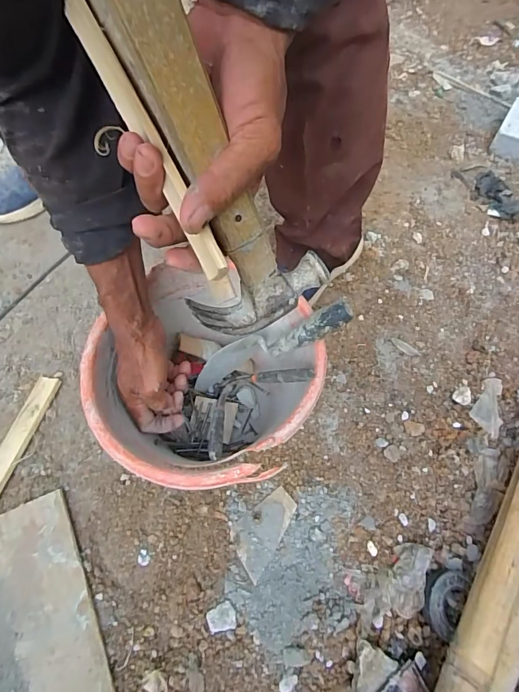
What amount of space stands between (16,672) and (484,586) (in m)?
0.566

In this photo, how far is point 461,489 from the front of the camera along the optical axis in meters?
0.607

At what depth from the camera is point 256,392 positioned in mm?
655

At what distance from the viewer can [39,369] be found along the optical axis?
0.674 m

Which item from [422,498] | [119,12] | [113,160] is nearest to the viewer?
[119,12]

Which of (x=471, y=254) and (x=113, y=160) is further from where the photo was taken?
(x=471, y=254)

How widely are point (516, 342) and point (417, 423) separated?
27.0 centimetres

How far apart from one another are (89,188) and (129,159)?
0.432ft

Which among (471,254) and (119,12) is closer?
(119,12)

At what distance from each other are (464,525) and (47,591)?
57.2 cm

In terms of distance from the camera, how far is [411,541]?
577mm

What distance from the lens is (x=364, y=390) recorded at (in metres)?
0.673

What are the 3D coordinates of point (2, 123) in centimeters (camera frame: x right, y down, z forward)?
(-20.1, -17.5, 32.0)

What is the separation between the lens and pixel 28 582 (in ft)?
1.795

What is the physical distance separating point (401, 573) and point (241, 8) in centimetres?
62.8

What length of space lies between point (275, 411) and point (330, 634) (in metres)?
0.291

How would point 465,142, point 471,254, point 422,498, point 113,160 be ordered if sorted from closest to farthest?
point 113,160, point 422,498, point 471,254, point 465,142

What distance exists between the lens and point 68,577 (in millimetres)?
552

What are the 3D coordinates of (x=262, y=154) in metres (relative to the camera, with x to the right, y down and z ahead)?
(0.002, -0.113, 0.235)

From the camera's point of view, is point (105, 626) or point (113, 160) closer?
point (113, 160)

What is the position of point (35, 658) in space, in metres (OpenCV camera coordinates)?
(-0.269, 0.376, 0.514)

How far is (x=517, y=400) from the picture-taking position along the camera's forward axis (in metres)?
0.655

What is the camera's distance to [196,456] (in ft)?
1.956
